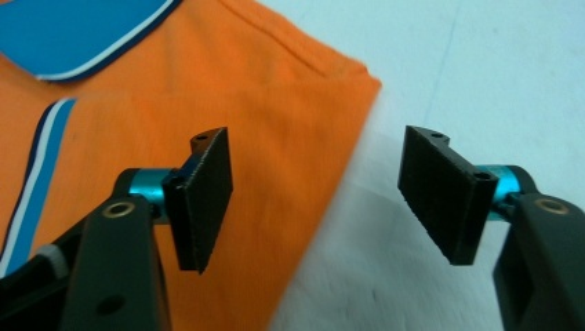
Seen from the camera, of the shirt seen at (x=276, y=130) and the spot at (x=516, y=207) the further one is the shirt seen at (x=276, y=130).
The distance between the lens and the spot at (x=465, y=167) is seven centimetres.
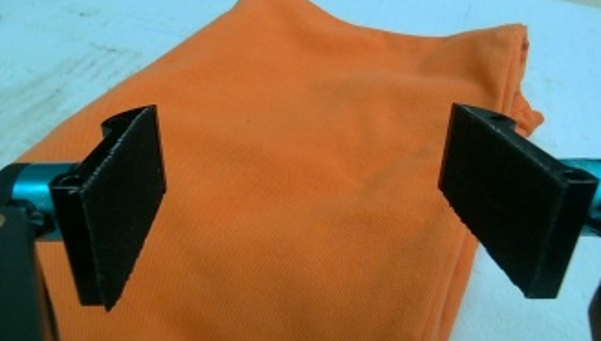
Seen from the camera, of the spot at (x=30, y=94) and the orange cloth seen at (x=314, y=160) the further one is the spot at (x=30, y=94).
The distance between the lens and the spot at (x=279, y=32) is twenty-seven centimetres.
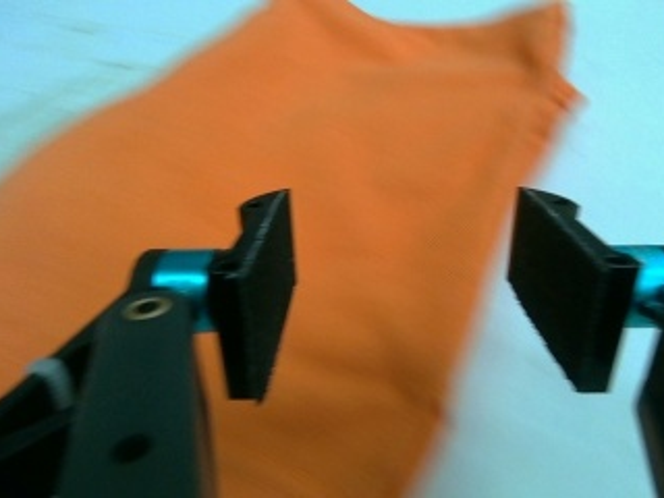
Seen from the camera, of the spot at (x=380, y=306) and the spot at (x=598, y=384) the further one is the spot at (x=380, y=306).
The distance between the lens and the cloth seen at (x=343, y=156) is twenty-two centimetres.
